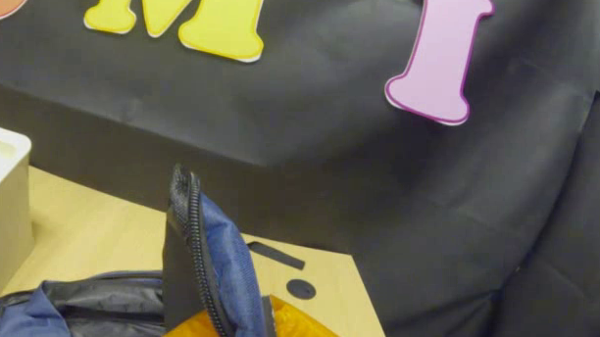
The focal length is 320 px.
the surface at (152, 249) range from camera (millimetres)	479
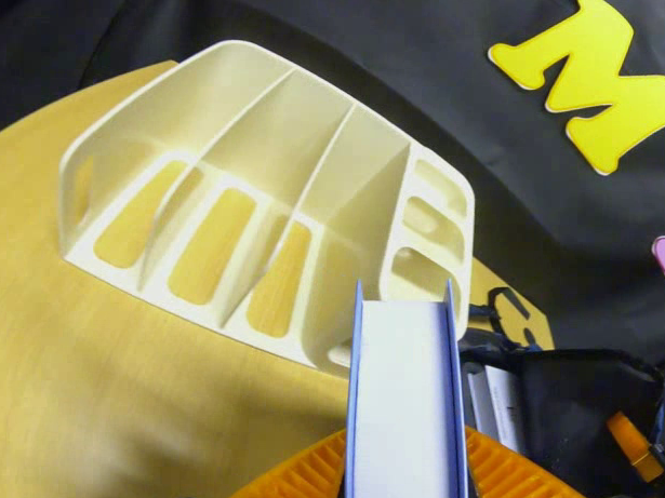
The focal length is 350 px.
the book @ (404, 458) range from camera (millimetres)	90
